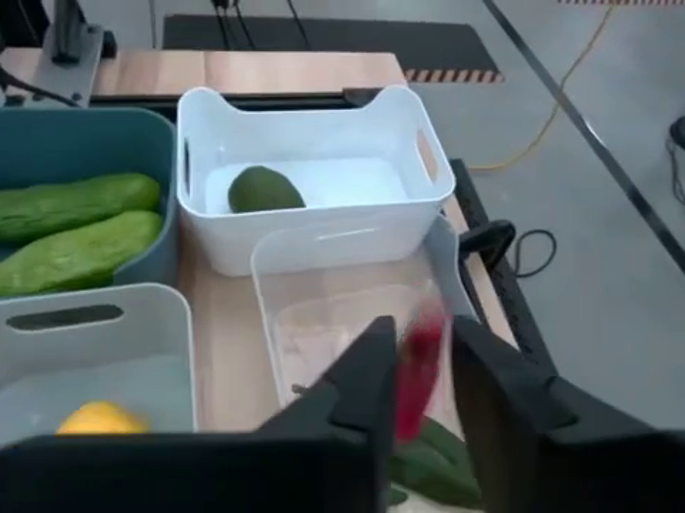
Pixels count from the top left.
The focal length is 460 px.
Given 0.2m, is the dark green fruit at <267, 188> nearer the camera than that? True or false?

false

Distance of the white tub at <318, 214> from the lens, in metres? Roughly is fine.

0.32

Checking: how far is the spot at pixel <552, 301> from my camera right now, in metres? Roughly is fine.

1.44

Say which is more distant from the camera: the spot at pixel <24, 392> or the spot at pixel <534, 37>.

spot at pixel <534, 37>

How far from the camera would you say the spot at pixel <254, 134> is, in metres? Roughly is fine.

0.42

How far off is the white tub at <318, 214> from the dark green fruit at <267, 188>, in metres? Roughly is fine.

0.06

